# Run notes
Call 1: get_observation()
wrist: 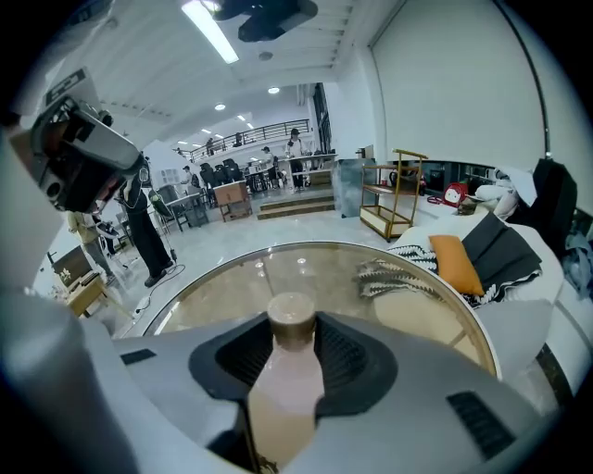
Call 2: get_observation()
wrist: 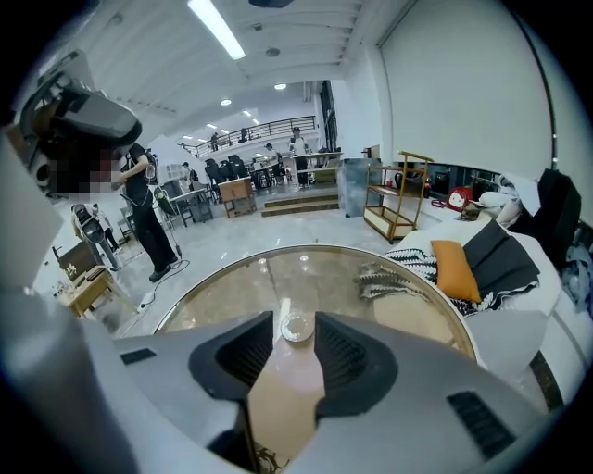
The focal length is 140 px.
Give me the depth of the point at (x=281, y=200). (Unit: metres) 2.65 meters
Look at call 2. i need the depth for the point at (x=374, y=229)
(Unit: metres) 1.43 meters
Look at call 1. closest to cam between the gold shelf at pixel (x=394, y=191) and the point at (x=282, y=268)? the point at (x=282, y=268)
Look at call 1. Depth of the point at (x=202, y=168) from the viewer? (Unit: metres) 2.77 meters
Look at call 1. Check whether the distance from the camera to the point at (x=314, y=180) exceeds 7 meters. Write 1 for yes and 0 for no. 0
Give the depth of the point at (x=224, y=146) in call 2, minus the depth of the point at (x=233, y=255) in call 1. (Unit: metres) 3.01 meters
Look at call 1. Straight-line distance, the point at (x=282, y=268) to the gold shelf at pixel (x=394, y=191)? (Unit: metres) 1.16 meters
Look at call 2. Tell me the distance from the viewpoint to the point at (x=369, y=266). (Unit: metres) 0.34 meters
